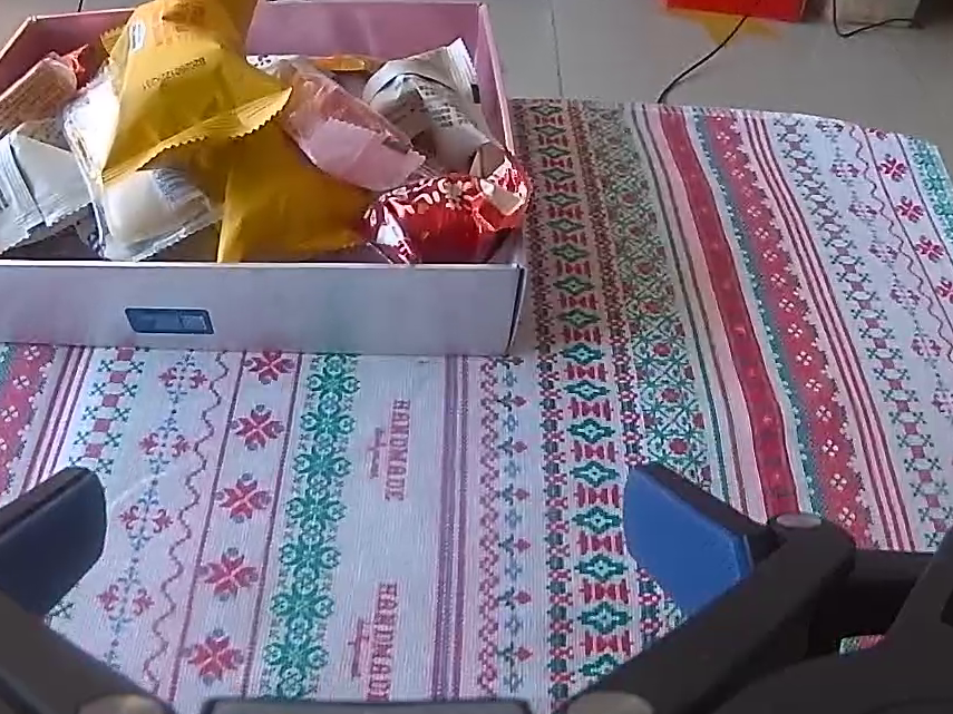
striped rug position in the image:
761,248
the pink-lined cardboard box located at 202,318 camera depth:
0.296 meters
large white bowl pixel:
not in view
